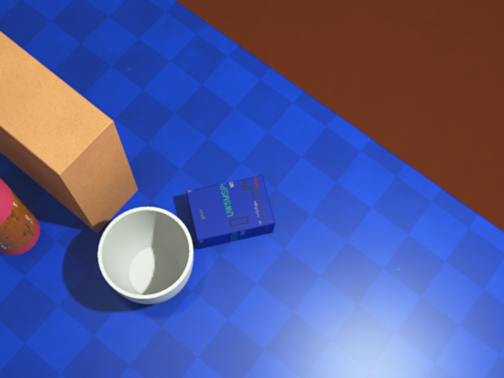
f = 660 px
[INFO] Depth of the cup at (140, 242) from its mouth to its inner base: 8.0 cm
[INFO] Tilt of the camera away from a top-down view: 20 degrees
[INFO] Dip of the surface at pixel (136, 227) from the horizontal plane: 82 degrees
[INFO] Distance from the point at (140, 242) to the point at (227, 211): 9.1 cm
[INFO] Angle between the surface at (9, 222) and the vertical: 0 degrees
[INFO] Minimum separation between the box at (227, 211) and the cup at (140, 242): 1.1 cm
